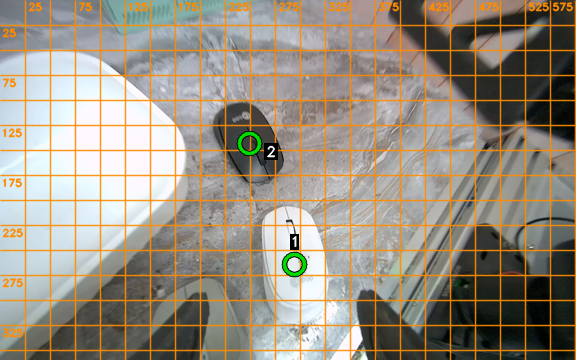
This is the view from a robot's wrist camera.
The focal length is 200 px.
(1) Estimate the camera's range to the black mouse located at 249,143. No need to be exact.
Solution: 21 cm
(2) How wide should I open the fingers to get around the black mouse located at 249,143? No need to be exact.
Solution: 6 cm
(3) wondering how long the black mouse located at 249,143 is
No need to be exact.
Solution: 9 cm
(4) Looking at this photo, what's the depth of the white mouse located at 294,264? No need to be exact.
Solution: 18 cm
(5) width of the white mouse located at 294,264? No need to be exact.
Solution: 6 cm
